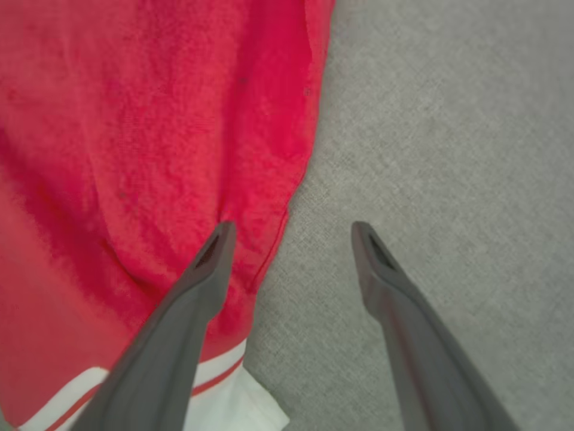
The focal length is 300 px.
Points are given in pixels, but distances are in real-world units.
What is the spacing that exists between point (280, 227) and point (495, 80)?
6.23 inches

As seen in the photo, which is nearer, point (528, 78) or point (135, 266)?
point (135, 266)

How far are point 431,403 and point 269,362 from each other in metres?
0.107

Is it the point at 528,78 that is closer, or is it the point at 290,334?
the point at 290,334

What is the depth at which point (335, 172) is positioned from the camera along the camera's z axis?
154mm

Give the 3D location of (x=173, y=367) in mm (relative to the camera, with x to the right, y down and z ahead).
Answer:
(-25, 33, 63)

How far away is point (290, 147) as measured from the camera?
0.149 m

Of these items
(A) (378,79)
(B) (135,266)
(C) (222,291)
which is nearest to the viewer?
(C) (222,291)

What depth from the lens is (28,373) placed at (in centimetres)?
14.0

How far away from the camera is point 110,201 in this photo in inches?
5.44

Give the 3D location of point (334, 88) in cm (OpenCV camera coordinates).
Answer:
(2.6, -6.9, 15.8)

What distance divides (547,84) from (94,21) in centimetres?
26.7

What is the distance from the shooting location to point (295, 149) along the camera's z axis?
0.488 ft

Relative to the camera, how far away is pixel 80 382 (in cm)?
14.1

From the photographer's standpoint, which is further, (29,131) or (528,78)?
(528,78)

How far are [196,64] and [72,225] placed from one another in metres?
0.103

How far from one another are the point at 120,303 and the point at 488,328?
7.55 inches

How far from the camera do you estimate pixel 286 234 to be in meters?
0.150

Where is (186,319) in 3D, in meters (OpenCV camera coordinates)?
(-0.025, 0.026, 0.072)

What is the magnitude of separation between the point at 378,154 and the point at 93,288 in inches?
6.26

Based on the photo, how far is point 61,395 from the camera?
0.459 ft

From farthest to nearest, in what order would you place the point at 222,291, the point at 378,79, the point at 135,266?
the point at 378,79
the point at 135,266
the point at 222,291

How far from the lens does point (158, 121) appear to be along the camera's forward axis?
5.72 inches
